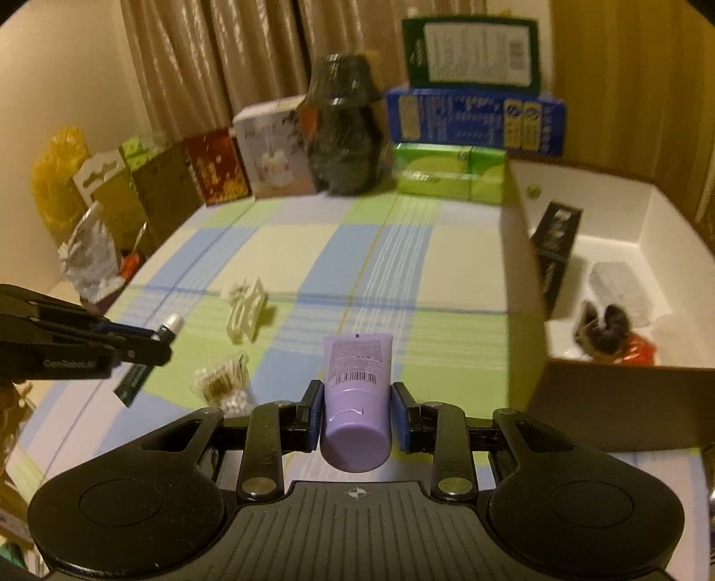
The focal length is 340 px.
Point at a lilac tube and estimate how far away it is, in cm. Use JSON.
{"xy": [357, 380], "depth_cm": 12.9}
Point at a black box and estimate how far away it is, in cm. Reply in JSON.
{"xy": [557, 241], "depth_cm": 28.1}
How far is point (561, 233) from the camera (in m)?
0.29
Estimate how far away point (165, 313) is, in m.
0.42
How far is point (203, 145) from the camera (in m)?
0.55
